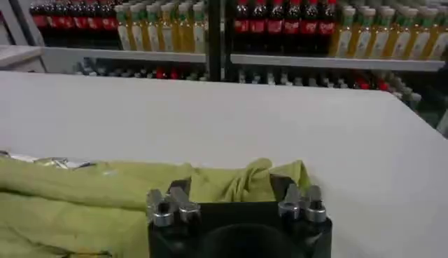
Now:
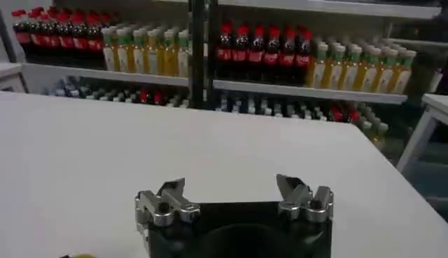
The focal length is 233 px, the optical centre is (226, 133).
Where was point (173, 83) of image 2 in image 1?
[189, 60]
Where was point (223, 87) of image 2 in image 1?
[241, 61]
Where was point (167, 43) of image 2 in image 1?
[182, 18]
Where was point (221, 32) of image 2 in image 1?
[238, 2]
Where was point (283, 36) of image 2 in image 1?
[304, 1]
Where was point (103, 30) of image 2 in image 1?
[116, 7]
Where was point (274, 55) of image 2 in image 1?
[295, 24]
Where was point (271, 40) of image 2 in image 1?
[291, 7]
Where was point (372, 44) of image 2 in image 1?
[406, 4]
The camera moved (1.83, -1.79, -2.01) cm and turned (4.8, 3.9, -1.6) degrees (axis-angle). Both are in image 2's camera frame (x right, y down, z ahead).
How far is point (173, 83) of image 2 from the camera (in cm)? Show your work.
Same point in image 1: (189, 60)
Lens distortion: small
Corrected for the turn = (189, 60) rotated by (-4.8, -3.9, 1.6) degrees = (175, 79)
Disparity in y = 79 − 83 = -4 px, too small to triangulate
Estimated depth ≈ 110.3 cm
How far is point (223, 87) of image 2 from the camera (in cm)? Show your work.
Same point in image 1: (241, 61)
Lens distortion: small
Corrected for the turn = (241, 61) rotated by (-4.8, -3.9, 1.6) degrees = (227, 82)
Disparity in y = 82 − 87 = -5 px, too small to triangulate
Estimated depth ≈ 108.1 cm
